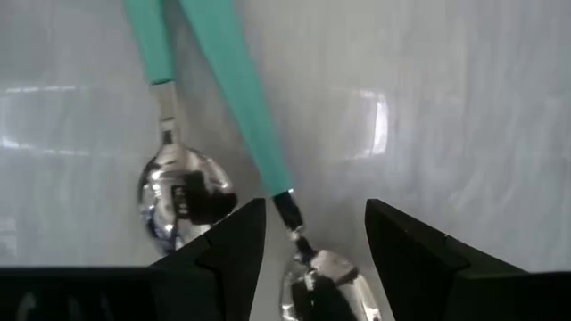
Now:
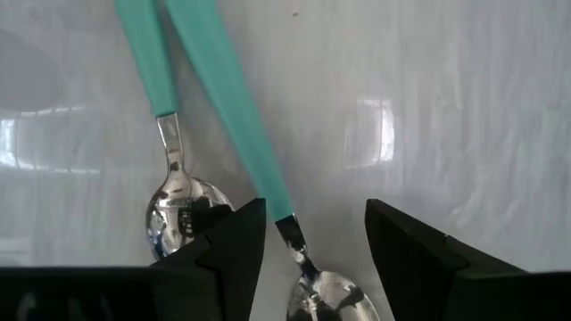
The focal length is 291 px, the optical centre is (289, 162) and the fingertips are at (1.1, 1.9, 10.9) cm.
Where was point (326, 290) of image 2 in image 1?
[324, 265]
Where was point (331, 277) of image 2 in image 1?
[328, 255]
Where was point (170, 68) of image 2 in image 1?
[168, 36]
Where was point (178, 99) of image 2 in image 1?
[176, 69]
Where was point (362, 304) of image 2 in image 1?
[358, 281]
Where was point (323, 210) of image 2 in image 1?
[321, 193]
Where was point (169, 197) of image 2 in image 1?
[162, 169]
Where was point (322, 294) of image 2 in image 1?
[320, 269]
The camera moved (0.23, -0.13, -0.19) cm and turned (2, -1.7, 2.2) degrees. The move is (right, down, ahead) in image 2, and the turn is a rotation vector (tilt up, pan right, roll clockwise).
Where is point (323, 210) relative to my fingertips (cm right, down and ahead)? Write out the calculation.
Same point in image 1: (321, 193)
Lens distortion: small
Without the rotation = (321, 193) rotated by (-2, 1.7, -2.2) degrees = (331, 202)
Parallax in x = 331 − 323 = 8 px, too small to triangulate
Depth by eye ≈ 13.0 cm
Right of the camera = (x − centre x) × depth / focal length = (323 − 289) × 13.0 / 291 = 1.5 cm
Down from the camera = (y − centre y) × depth / focal length = (210 − 162) × 13.0 / 291 = 2.1 cm
Offset = (right, down, depth) − fingertips = (1.5, 2.1, 13.0) − (1.1, 1.9, 10.9) = (0.4, 0.2, 2.1) cm
Between the fingers? no
